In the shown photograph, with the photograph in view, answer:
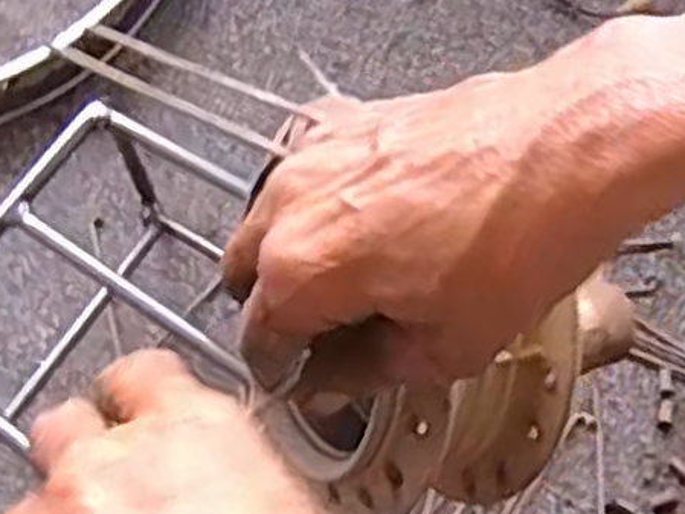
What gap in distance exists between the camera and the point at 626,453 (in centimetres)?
66.9

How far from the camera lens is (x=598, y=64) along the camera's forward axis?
9.56 inches

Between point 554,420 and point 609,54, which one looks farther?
point 554,420

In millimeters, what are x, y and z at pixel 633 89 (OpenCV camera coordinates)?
(65, -38, 234)

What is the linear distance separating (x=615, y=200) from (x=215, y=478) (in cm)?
10.7

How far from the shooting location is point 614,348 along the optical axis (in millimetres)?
381

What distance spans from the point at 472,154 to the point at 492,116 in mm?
13

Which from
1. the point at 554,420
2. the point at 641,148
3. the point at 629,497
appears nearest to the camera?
the point at 641,148

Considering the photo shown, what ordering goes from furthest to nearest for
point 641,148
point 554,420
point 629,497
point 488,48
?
1. point 488,48
2. point 629,497
3. point 554,420
4. point 641,148

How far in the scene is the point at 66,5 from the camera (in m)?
0.804

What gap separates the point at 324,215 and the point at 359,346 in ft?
0.133

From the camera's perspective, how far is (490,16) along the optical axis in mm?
808

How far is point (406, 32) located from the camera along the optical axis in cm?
80.0

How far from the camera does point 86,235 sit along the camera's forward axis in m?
0.722

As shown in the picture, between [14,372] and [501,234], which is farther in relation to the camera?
[14,372]

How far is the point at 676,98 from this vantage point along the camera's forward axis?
0.756 feet

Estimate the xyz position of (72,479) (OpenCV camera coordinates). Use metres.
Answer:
(-0.055, 0.045, 0.208)

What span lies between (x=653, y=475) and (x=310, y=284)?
47.3cm

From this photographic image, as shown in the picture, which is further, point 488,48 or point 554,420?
point 488,48

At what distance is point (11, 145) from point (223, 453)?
59.9cm

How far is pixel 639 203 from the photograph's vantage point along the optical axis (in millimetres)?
234

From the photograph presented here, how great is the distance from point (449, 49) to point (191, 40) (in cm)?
20.4

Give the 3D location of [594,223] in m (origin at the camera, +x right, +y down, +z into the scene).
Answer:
(0.056, -0.008, 0.236)
